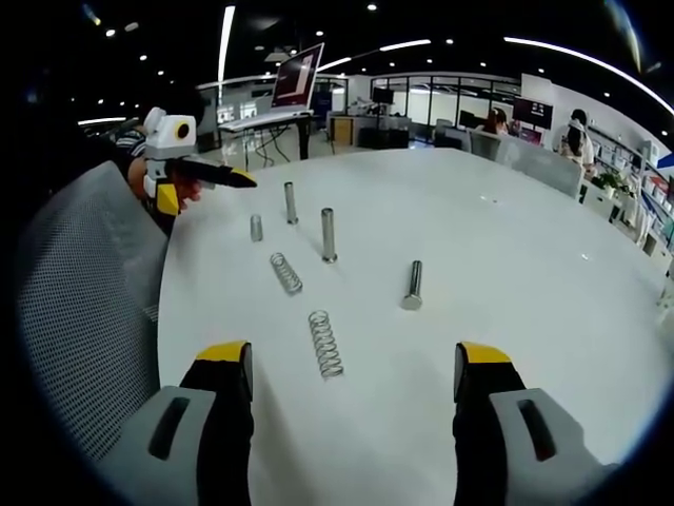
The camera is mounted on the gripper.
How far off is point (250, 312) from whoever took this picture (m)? Around 0.181 m
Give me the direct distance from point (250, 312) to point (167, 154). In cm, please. Around 24.9 cm
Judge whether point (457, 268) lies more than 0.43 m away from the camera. Nope
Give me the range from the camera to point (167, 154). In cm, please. Around 21.4 cm
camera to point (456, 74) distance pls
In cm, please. Around 350.1 cm
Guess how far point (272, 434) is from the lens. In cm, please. Around 9.7 cm
